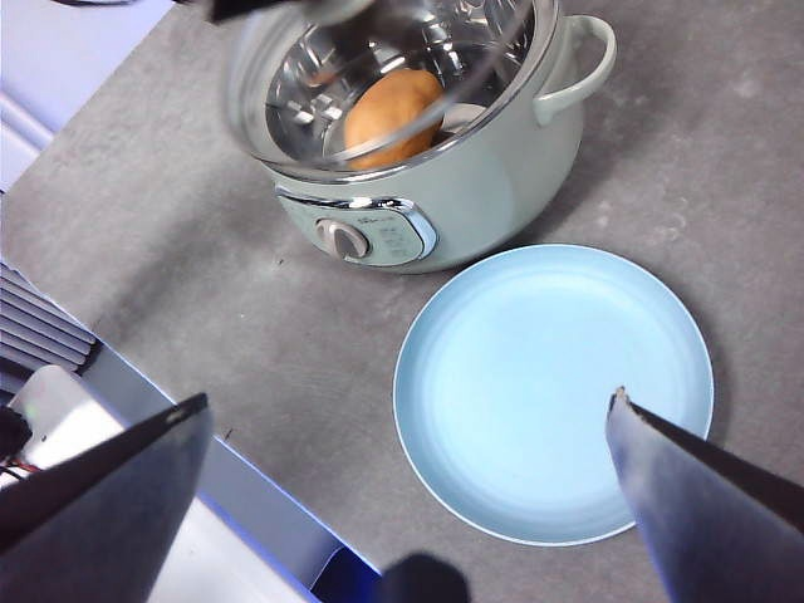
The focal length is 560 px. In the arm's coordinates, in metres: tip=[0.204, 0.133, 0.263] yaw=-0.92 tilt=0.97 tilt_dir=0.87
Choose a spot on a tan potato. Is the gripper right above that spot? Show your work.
Tan potato: at (392, 116)
Where the gripper would land: (537, 560)
Gap right in the picture ≈ -0.058 m
Gap up in the picture ≈ 0.279 m
Picture right, in the arm's axes = (cos(yaw), sin(yaw)) = (cos(-0.92), sin(-0.92)) = (0.606, -0.796)
Picture up, in the arm's axes = (-sin(yaw), cos(yaw)) = (0.796, 0.606)
Move = gap right × picture right + gap up × picture up = -0.058 × (0.606, -0.796) + 0.279 × (0.796, 0.606) = (0.187, 0.215) m
Target = tip + move = (0.204, 0.133) + (0.187, 0.215) = (0.391, 0.348) m
Distance to move = √(0.187² + 0.215²) = 0.285 m
Lined up (within 0.02 m)? 0.285 ≥ 0.02, so no
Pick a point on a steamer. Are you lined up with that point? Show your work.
Steamer: at (490, 176)
Where the gripper would land: (537, 560)
Gap right in the picture ≈ 0.007 m (measured in the arm's xy plane; from this camera angle, the point appears left of the landing spot)
Gap up in the picture ≈ 0.210 m
Picture right, in the arm's axes = (cos(yaw), sin(yaw)) = (cos(-0.92), sin(-0.92)) = (0.606, -0.796)
Picture up, in the arm's axes = (-sin(yaw), cos(yaw)) = (0.796, 0.606)
Move = gap right × picture right + gap up × picture up = 0.007 × (0.606, -0.796) + 0.210 × (0.796, 0.606) = (0.171, 0.122) m
Target = tip + move = (0.204, 0.133) + (0.171, 0.122) = (0.375, 0.255) m
Distance to move = √(0.171² + 0.122²) = 0.210 m
Lined up (within 0.02 m)? 0.210 ≥ 0.02, so no
